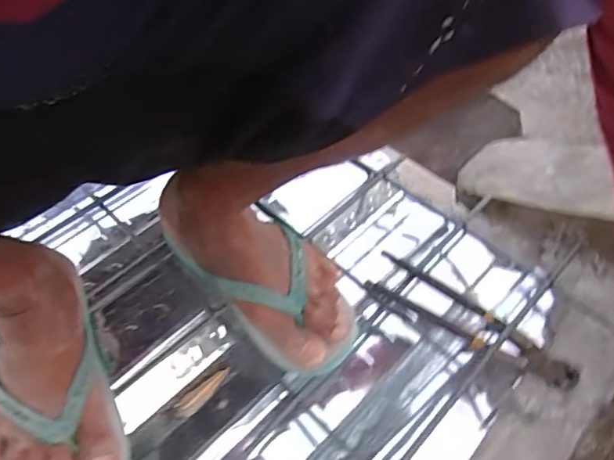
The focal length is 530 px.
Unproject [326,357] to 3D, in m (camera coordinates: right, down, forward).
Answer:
(0.018, 0.121, 0.508)

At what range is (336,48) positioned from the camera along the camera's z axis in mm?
262

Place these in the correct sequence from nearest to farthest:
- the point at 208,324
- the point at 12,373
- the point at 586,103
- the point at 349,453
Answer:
the point at 12,373, the point at 349,453, the point at 208,324, the point at 586,103

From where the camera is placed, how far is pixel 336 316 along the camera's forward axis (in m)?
0.540

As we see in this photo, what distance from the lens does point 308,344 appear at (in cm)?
50.7

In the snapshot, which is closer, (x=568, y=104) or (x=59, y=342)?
(x=59, y=342)

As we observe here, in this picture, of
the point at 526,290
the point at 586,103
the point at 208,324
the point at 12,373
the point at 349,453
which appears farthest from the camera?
the point at 586,103

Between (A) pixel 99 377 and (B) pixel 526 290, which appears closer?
(A) pixel 99 377

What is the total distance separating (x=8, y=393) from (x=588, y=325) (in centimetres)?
56.1

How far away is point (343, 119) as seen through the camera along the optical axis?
0.975 ft

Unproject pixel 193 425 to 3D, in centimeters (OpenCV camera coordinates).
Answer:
(-11.5, 19.6, 53.0)

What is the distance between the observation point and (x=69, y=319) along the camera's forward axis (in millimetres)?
466

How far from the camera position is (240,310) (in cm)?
53.2

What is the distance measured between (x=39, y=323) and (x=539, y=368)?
1.575 feet

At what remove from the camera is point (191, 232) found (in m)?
0.529

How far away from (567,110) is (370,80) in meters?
1.262

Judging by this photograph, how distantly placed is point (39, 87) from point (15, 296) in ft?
0.664

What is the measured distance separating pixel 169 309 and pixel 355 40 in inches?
15.22

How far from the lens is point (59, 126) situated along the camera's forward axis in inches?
14.12

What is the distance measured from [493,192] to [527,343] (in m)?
0.190

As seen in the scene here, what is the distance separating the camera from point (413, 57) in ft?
0.871

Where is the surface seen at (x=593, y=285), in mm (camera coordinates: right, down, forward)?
(323, 64, 625)

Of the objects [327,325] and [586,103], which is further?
[586,103]
